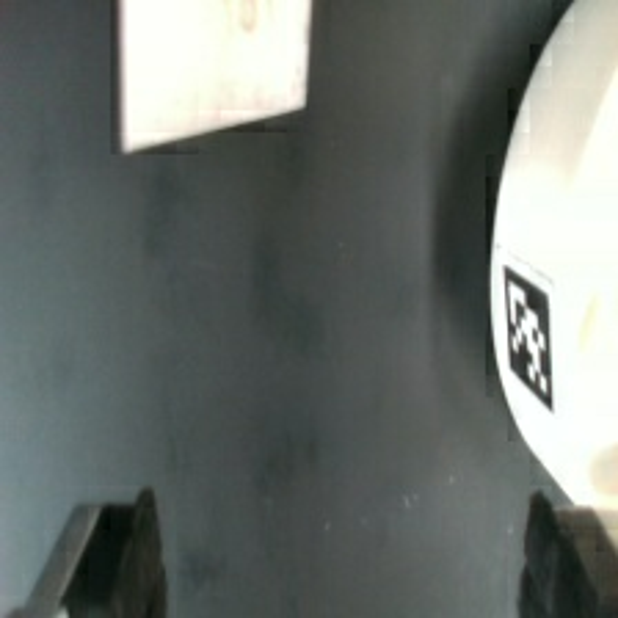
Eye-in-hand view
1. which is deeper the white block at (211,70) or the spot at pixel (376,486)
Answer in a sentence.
Seen from the camera, of the white block at (211,70) and the spot at pixel (376,486) the further one is the spot at pixel (376,486).
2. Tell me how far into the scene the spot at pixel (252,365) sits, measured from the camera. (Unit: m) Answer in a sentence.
From the viewpoint of this photo, the spot at pixel (252,365) is 0.134 m away.
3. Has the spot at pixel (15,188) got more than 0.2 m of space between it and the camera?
no
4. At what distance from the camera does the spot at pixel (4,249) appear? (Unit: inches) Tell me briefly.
The spot at pixel (4,249) sits 4.6 in from the camera.
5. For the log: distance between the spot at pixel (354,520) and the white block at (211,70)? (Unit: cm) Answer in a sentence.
The distance from the spot at pixel (354,520) to the white block at (211,70) is 9.7 cm.
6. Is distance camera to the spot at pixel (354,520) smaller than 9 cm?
no
